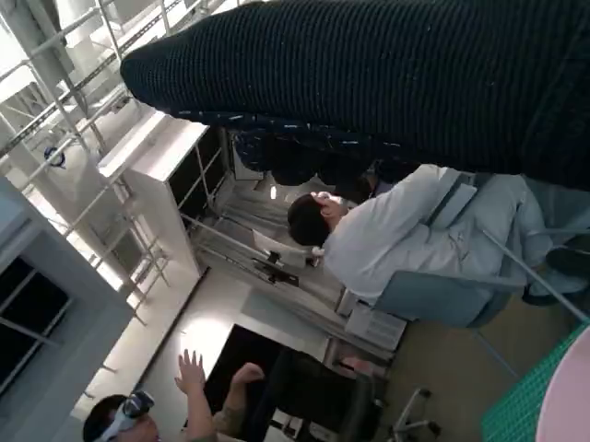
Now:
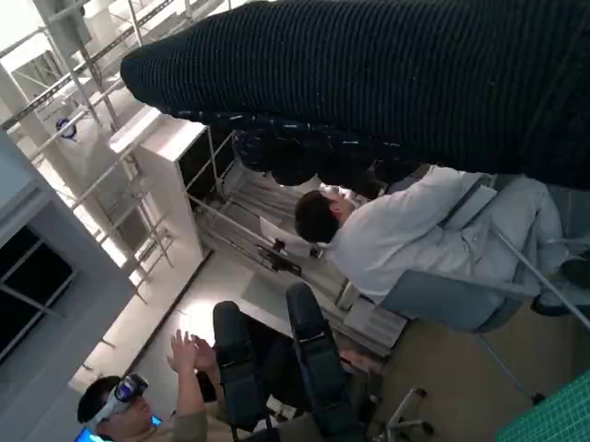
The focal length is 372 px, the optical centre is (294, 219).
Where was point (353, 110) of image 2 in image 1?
on the gripper
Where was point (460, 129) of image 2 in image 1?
on the gripper
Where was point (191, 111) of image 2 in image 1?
on the gripper
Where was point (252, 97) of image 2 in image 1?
on the gripper
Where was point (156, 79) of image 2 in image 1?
on the gripper
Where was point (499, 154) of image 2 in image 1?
on the gripper
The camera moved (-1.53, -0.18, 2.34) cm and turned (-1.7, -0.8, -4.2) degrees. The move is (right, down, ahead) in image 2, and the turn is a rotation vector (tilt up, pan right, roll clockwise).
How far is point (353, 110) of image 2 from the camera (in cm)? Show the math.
In image 1: it moves with the camera, so can't triangulate
Depth by eye: about 6.3 cm
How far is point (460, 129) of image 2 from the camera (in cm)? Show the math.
In image 1: it moves with the camera, so can't triangulate
Depth by eye: about 5.8 cm
